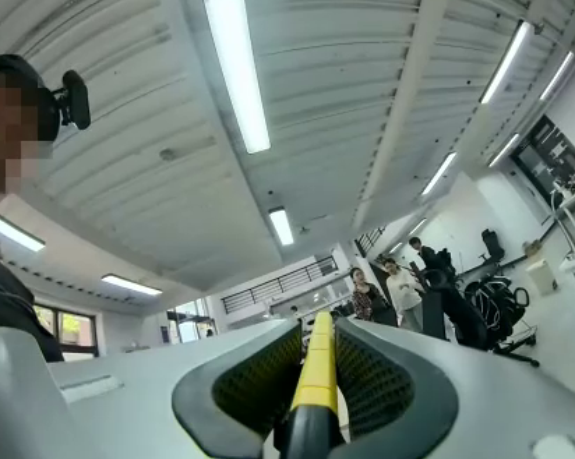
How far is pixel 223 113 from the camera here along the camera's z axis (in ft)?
5.285

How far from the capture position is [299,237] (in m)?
4.599

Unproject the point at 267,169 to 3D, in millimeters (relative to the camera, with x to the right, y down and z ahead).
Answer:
(-246, -700, 2410)

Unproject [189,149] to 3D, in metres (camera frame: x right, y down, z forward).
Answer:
(-0.919, -0.714, 1.798)

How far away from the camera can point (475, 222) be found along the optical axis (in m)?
4.291

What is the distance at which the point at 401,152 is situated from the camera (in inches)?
116.53

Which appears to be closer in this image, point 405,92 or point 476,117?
point 405,92

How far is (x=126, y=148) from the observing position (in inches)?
60.14

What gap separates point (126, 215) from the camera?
2.186 metres

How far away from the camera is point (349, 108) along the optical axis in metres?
1.936

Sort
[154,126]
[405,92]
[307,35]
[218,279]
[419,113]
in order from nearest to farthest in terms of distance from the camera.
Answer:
[307,35] < [154,126] < [405,92] < [419,113] < [218,279]

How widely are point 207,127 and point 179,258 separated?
255.3cm

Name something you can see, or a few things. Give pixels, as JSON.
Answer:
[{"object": "yellow-and-black utility knife", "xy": [316, 370]}]

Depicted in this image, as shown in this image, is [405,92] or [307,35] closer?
[307,35]

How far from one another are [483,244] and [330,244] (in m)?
4.240

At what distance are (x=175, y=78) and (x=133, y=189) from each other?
1.220m

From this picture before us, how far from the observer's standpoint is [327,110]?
1904 mm

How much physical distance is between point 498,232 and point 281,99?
5753 mm
